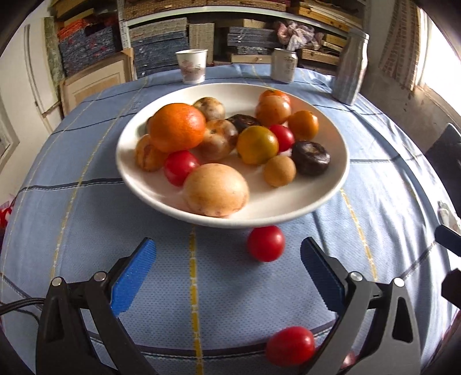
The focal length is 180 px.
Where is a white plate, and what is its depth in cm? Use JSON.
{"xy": [288, 202], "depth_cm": 14.1}
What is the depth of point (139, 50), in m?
0.804
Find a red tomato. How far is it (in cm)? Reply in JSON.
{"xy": [266, 244], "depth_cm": 11.0}
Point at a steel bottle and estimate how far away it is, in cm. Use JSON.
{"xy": [350, 66], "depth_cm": 26.4}
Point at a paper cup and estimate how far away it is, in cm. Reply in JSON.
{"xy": [192, 66], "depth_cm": 32.3}
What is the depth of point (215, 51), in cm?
100.4
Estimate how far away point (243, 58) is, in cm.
97.5
